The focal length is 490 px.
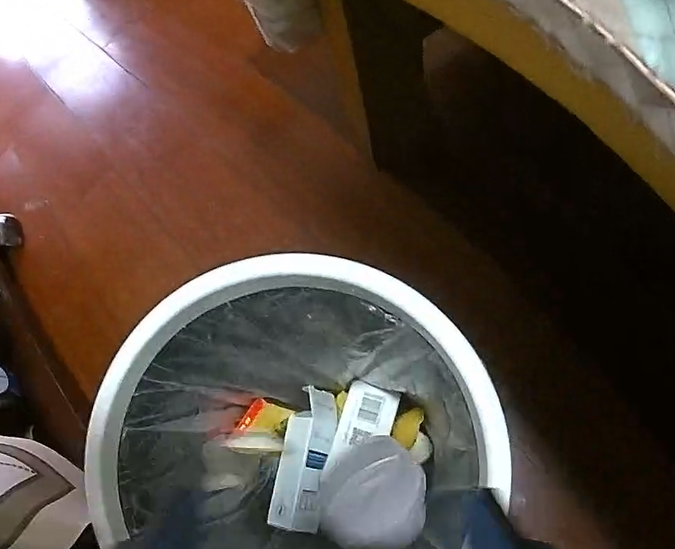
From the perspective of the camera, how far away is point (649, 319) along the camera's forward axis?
0.481 metres

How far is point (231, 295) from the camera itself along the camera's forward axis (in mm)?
290

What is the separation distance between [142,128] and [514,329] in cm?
59.8

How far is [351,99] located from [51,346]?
50.7 centimetres

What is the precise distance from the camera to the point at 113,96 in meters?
0.737

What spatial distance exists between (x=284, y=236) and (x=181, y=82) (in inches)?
13.56

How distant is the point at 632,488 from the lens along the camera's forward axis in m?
0.425

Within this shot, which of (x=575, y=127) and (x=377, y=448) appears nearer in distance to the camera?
(x=377, y=448)

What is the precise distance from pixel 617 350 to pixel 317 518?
367mm

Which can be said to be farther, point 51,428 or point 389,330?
point 51,428

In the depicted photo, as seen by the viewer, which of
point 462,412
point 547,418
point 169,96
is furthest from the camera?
point 169,96

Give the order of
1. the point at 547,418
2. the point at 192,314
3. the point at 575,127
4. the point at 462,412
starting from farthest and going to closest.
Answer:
1. the point at 575,127
2. the point at 547,418
3. the point at 192,314
4. the point at 462,412

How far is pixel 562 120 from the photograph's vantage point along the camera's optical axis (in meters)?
0.581

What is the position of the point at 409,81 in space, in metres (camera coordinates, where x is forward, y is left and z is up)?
(0.479, -0.073, 0.202)

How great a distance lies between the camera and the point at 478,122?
1.964 ft

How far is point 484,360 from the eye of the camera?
19.83 inches

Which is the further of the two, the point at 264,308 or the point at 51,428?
the point at 51,428

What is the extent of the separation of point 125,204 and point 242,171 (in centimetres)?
17.9

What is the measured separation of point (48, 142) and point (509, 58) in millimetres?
772

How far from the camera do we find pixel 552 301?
0.510m

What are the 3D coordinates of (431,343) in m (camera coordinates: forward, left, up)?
(0.261, -0.051, -0.036)

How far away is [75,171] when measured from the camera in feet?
2.284

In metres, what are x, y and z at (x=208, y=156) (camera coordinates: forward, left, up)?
(0.653, 0.175, 0.168)
